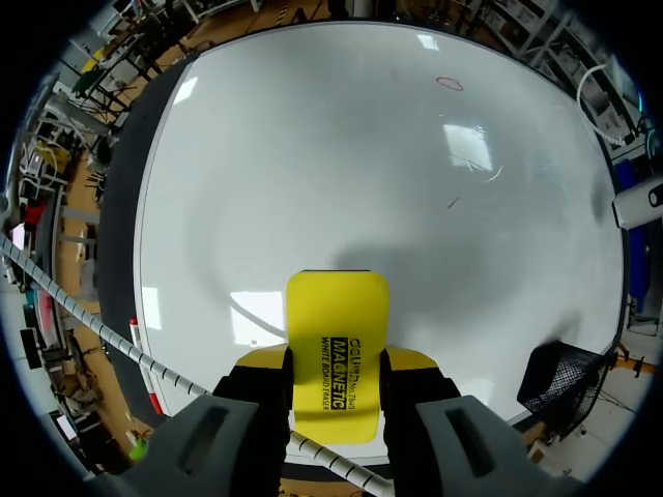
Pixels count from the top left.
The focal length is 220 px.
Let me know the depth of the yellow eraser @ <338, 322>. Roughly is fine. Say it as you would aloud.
nine centimetres
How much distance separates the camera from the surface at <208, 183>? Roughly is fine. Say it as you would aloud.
eighteen centimetres
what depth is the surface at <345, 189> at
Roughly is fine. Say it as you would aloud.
seventeen centimetres
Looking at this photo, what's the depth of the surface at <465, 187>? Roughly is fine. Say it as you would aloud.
seventeen centimetres
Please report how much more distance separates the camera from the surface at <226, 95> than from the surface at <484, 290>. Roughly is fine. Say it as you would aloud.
three centimetres
